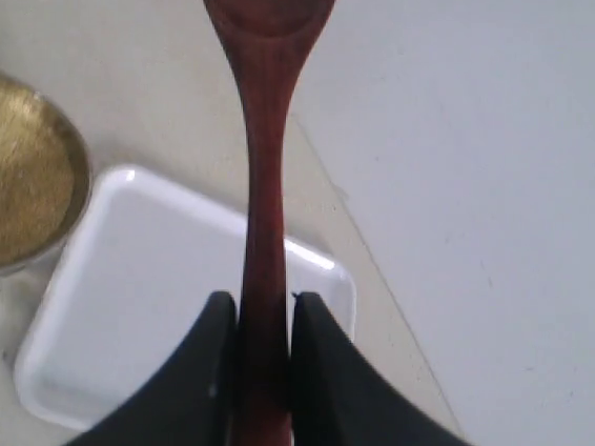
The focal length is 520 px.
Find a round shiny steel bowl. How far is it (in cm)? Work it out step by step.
Location: (81, 186)
Edge pixels: (11, 78), (11, 268)
Apparent span = 268 - 78 = 190 px
True span ≈ 12.4 cm
Distance = focal length × true span / apparent span = 520 × 12.4 / 190 = 33.9 cm
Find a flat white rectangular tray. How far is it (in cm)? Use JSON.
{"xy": [144, 309], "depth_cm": 38.2}
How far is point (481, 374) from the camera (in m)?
0.49
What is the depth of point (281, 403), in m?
0.10
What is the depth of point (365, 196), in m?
0.54
